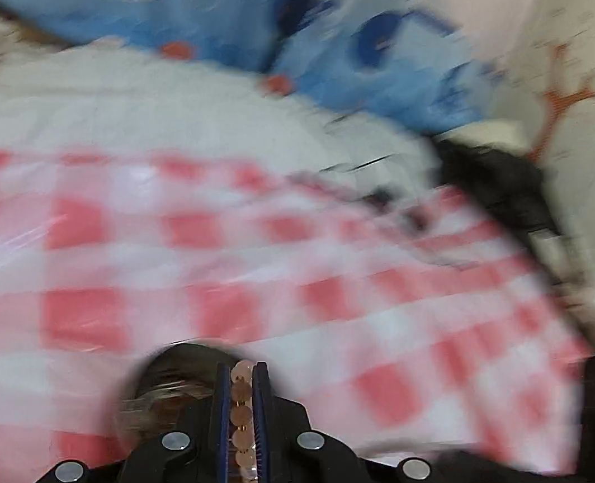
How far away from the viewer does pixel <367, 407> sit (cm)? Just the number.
23.6
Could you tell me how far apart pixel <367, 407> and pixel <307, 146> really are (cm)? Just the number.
53.3
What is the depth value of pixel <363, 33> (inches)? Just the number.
30.5
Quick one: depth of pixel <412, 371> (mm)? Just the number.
285
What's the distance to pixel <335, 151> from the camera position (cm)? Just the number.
70.8
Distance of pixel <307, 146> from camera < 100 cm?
Yes
